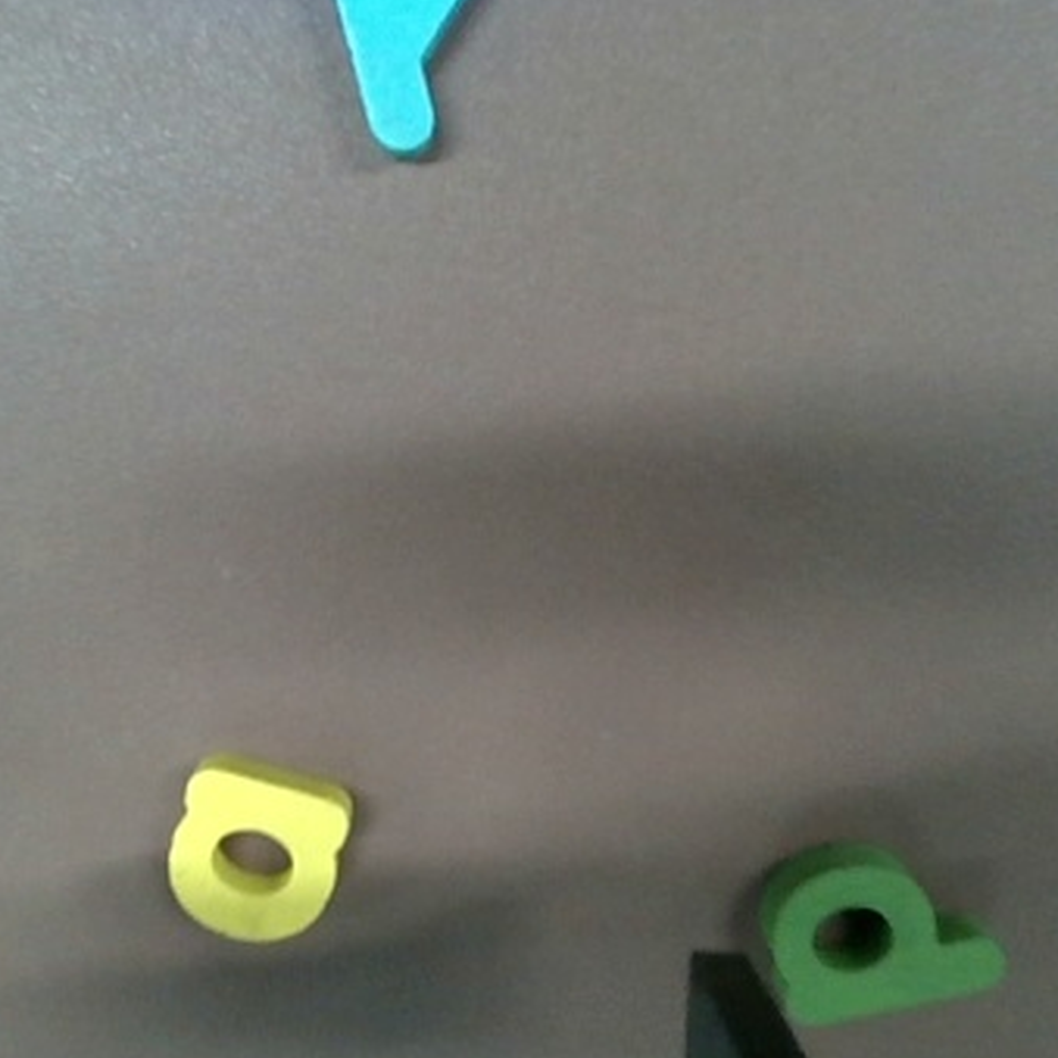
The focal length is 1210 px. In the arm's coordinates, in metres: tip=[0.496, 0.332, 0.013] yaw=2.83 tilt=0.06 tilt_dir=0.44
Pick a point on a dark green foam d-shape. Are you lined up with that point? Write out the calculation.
Dark green foam d-shape: pixel (900, 956)
Going straight down, the gripper lands at: (359, 911)
Gap right in the picture ≈ 0.080 m
Gap up in the picture ≈ -0.004 m
Picture right, in the arm's axes = (cos(yaw), sin(yaw)) = (cos(2.83), sin(2.83)) = (-0.952, 0.307)
Picture up, in the arm's axes = (-sin(yaw), cos(yaw)) = (-0.307, -0.952)
Move = gap right × picture right + gap up × picture up = 0.080 × (-0.952, 0.307) + (-0.004) × (-0.307, -0.952) = (-0.075, 0.028) m
Goal = tip + move = (0.496, 0.332) + (-0.075, 0.028) = (0.421, 0.360) m
Distance to move = √((-0.075)² + 0.028²) = 0.080 m
Lined up (within 0.02 m)? 0.080 ≥ 0.02, so no
